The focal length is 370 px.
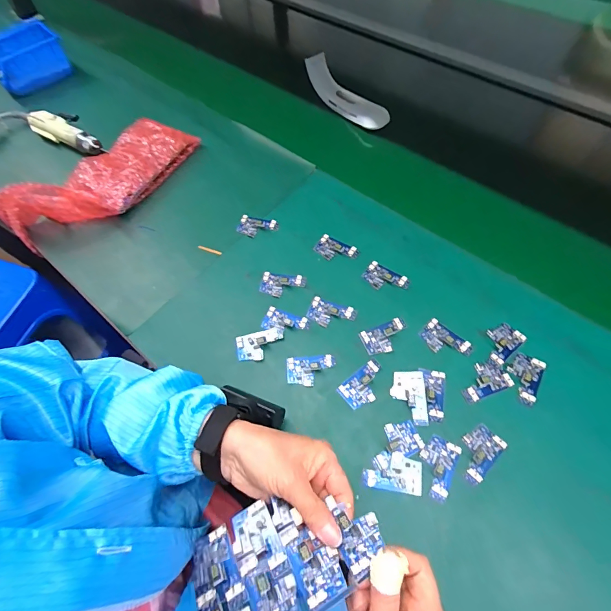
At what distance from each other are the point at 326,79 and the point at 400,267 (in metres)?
0.421

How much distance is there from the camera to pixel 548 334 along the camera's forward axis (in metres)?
0.441

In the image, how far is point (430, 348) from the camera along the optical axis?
1.452 ft

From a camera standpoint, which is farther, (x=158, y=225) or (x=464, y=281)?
(x=158, y=225)

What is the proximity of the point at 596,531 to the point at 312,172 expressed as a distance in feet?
1.846

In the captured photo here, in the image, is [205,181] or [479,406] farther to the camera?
[205,181]

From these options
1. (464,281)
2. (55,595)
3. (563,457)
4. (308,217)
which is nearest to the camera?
(55,595)

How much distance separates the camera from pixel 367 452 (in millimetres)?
390

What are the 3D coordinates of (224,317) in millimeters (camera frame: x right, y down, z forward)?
(-108, 16, 492)

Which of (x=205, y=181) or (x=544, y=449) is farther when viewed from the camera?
(x=205, y=181)

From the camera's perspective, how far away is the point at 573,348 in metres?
0.432

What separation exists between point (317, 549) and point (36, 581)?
0.609ft

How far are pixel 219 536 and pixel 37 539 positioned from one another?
154mm

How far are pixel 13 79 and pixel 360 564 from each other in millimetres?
1003

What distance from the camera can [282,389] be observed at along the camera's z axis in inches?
16.96

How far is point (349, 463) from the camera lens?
38.7 cm

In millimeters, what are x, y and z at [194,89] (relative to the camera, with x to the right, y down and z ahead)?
(-274, -532, 906)

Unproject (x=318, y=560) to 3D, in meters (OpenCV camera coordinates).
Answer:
(0.010, 0.198, 0.285)

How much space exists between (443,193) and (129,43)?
0.803 meters

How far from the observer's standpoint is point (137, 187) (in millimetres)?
581

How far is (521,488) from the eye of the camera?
14.44 inches

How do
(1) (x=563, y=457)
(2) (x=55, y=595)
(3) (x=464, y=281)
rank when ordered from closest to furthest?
(2) (x=55, y=595), (1) (x=563, y=457), (3) (x=464, y=281)

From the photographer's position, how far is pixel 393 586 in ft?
0.857
